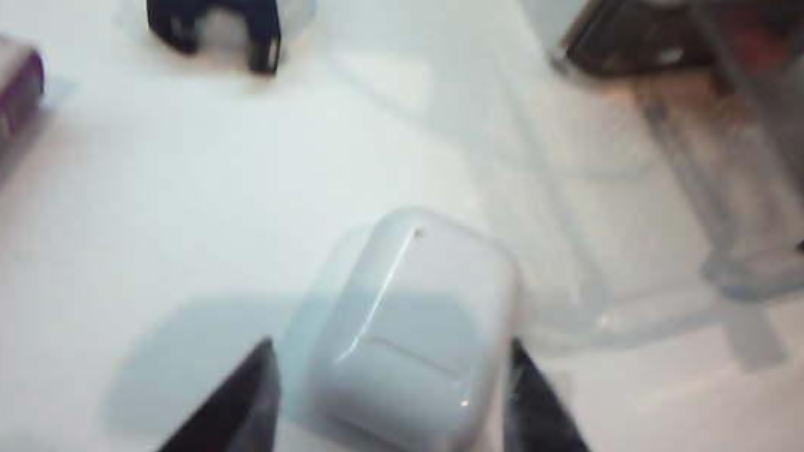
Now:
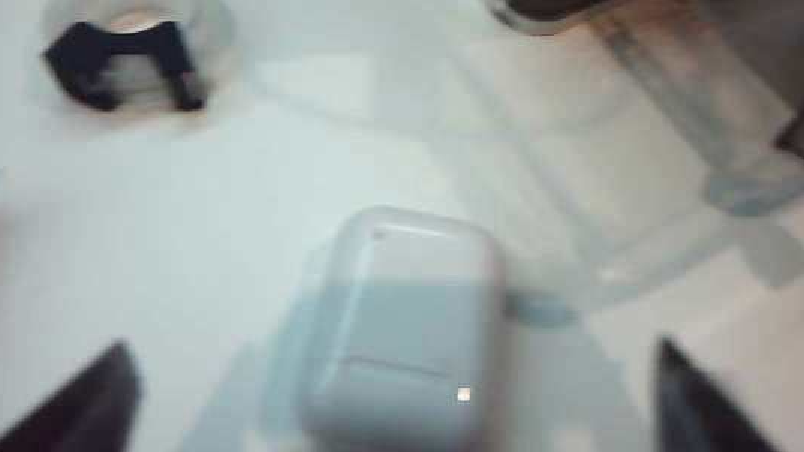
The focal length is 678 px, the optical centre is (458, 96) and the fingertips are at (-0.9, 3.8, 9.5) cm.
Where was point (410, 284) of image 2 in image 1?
[439, 285]
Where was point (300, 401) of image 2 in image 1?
[317, 366]
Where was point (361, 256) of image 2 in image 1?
[400, 249]
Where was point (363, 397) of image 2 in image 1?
[378, 376]
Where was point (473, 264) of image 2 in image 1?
[496, 280]
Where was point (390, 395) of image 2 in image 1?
[402, 380]
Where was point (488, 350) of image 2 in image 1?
[496, 362]
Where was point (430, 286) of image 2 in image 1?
[455, 291]
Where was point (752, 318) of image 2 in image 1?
[723, 392]
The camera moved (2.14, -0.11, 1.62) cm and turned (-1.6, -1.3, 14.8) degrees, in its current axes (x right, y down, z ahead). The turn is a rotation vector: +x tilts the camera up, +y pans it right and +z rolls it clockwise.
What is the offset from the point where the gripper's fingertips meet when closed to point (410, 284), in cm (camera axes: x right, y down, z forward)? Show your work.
In image 1: (439, 285)
Lens distortion: small
With the camera's turn undone = (439, 285) rotated by (1.6, 1.3, -14.8) degrees = (500, 262)
Parallax in x = 500 − 410 = 90 px
Pixels from centre = 500 − 458 = 42 px
Depth = (focal length × move right − pixels from centre × move ahead) / parallax = (678 × 2.14 − 42 × 1.62) / 90 = (1450.92 − 68.04) / 90 = 1382.88 / 90 = 15.4 cm
Right of the camera = (x − centre x) × depth / focal length = (410 − 458) × 15.4 / 678 = -1.1 cm
Down from the camera = (y − centre y) × depth / focal length = (284 − 96) × 15.4 / 678 = 4.3 cm
From the fingertips = (right, down, depth) − fingertips = (-1.1, 4.3, 15.4) − (-0.9, 3.8, 9.5) = (-0.2, 0.5, 5.9) cm
Is that point where the fingertips would close? no
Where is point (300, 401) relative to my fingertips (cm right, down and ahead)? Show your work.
In image 1: (317, 366)
Lens distortion: small
With the camera's turn undone = (317, 366) rotated by (1.6, 1.3, -14.8) degrees = (404, 368)
Parallax in x = 404 − 300 = 104 px
Pixels from centre = 404 − 458 = -54 px
Depth = (focal length × move right − pixels from centre × move ahead) / parallax = (678 × 2.14 − (-54) × 1.62) / 104 = (1450.92 − (-87.48)) / 104 = 1538.4 / 104 = 14.8 cm
Right of the camera = (x − centre x) × depth / focal length = (300 − 458) × 14.8 / 678 = -3.4 cm
Down from the camera = (y − centre y) × depth / focal length = (401 − 96) × 14.8 / 678 = 6.7 cm
From the fingertips = (right, down, depth) − fingertips = (-3.4, 6.7, 14.8) − (-0.9, 3.8, 9.5) = (-2.5, 2.9, 5.3) cm
Is that point where the fingertips would close? no
